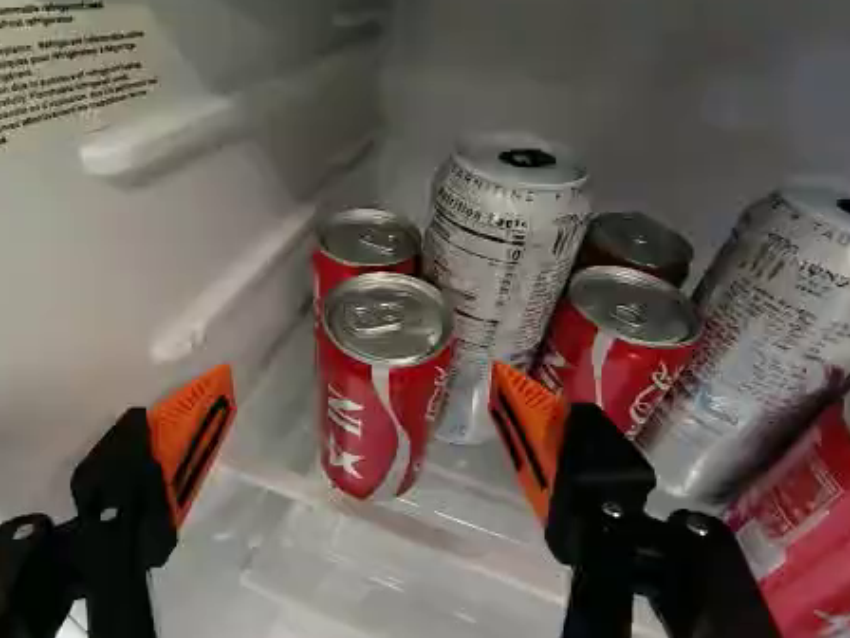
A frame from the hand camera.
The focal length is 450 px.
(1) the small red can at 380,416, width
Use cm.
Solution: 5.0 cm.
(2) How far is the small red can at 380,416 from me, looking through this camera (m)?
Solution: 0.179 m.
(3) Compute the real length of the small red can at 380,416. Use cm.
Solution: 10.5 cm.
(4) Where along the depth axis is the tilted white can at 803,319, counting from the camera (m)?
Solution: 0.161 m.
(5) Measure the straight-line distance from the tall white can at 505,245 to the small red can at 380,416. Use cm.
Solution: 8.3 cm.
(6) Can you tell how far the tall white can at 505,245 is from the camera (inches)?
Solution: 6.9 in.
